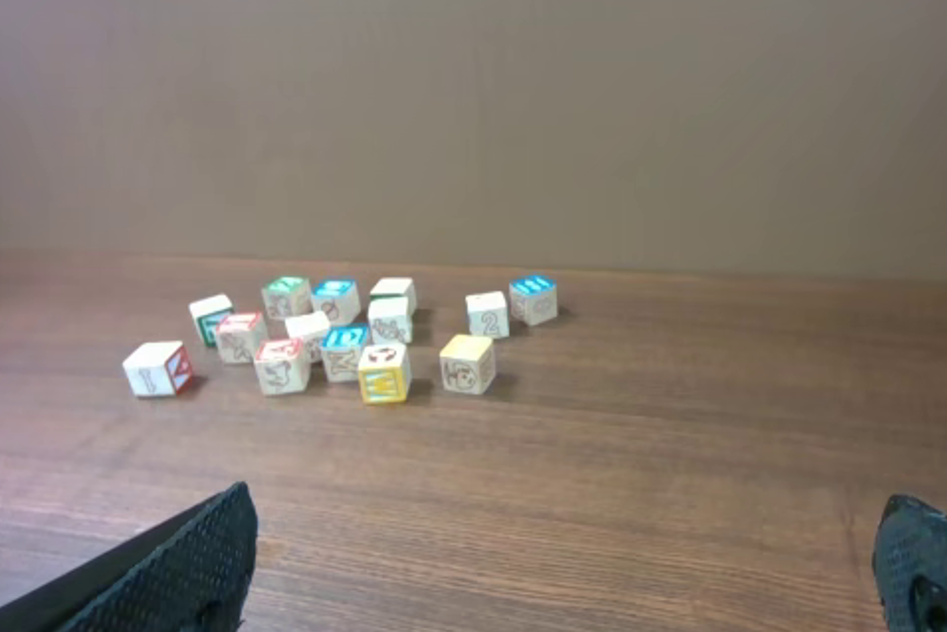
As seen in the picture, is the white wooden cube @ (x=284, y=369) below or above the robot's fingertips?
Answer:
above
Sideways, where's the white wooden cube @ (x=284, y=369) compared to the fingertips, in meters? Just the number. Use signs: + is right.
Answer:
-0.206
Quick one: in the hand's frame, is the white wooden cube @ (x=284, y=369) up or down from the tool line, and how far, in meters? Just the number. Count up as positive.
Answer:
-0.173
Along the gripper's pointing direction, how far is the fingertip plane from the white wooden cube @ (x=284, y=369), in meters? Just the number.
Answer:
0.324
